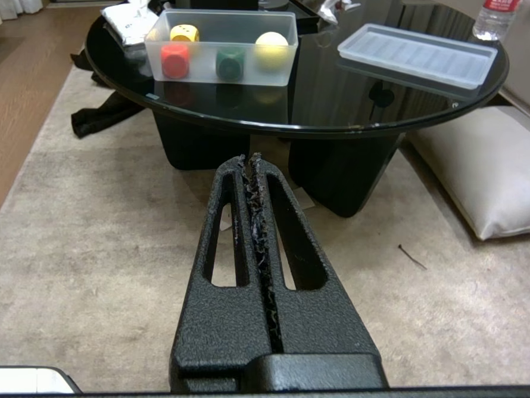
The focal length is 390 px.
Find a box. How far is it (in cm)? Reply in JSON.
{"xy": [223, 58], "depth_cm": 65.5}
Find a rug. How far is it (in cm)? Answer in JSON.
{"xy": [67, 304], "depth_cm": 82.8}
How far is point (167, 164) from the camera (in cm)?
118.5
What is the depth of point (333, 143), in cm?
89.3
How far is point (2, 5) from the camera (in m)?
2.195
